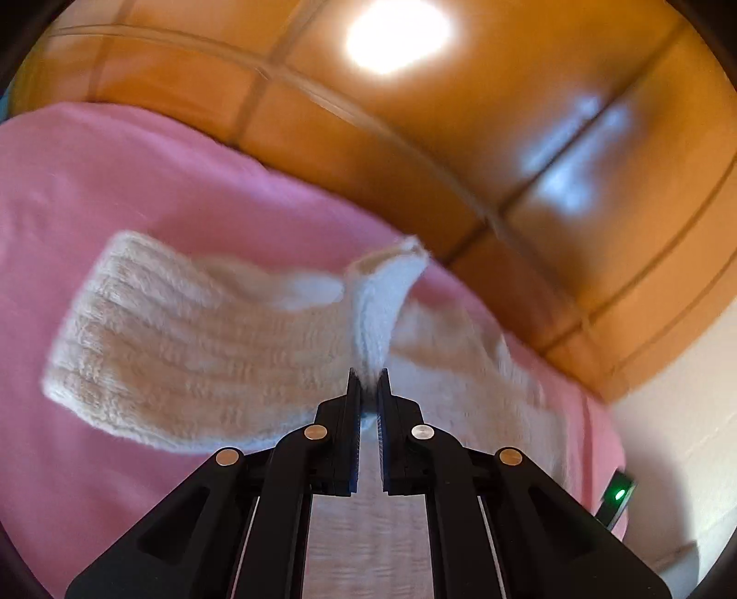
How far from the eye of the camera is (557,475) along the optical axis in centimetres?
29.6

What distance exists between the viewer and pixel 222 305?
0.608ft

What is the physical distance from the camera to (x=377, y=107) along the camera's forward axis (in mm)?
293

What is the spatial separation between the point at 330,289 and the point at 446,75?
297 mm

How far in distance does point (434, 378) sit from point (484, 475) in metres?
0.203

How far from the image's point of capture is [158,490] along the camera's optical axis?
10.0 centimetres

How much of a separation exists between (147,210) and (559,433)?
1.958 ft

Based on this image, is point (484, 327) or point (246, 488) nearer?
point (246, 488)

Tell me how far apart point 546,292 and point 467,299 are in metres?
0.184

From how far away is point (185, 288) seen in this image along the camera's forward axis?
17.0 cm

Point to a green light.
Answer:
(619, 496)

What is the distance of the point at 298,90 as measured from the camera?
27.7 centimetres

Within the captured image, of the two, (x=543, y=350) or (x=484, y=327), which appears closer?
(x=484, y=327)

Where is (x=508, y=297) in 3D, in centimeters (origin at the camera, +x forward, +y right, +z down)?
(48.6, 26.2, -2.2)

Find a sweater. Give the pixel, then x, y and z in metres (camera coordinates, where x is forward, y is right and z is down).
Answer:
[387, 294], at (0.141, 0.009, -0.007)

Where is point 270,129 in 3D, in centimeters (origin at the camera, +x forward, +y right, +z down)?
(31.5, -13.4, -24.4)

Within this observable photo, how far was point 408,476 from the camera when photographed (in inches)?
2.61

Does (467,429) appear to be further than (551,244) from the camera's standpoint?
No

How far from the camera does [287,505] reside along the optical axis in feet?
0.167
